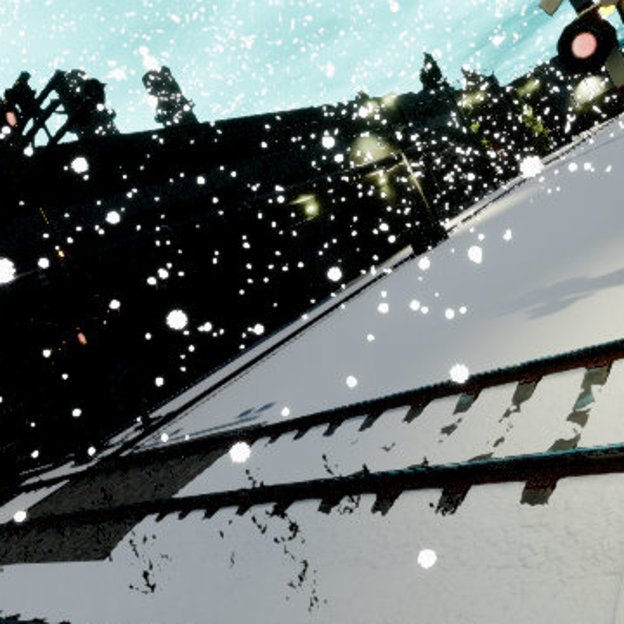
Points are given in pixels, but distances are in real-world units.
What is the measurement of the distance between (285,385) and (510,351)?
7.59 m

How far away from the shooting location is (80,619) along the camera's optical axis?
706cm

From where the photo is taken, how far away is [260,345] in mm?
24363

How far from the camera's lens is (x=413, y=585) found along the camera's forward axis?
4.38 metres

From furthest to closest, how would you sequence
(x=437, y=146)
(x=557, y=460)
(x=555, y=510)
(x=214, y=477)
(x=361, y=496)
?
(x=437, y=146) > (x=214, y=477) > (x=361, y=496) > (x=557, y=460) > (x=555, y=510)

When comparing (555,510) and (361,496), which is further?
(361,496)

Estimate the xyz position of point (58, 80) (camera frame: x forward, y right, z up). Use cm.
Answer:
(1280, -567, 527)

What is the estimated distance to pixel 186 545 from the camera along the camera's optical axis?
789 centimetres

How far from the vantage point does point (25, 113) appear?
39.2ft

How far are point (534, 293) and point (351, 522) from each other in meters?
7.23

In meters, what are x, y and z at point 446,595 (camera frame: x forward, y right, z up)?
(4.06, 0.99, -2.03)

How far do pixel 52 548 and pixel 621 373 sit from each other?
1042 cm

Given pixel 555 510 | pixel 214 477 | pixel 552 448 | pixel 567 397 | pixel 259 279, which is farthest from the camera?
pixel 259 279

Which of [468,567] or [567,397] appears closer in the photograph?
[468,567]

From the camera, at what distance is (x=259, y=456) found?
9.88 m

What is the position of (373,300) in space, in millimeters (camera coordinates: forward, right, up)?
(22357, 2587, 515)

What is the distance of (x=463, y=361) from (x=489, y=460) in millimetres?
4527

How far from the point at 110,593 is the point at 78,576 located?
67.5 inches

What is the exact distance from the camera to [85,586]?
810 cm

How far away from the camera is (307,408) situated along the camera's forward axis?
1170cm

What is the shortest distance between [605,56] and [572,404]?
196 inches

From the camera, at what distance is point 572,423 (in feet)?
17.2

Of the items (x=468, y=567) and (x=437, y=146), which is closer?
(x=468, y=567)
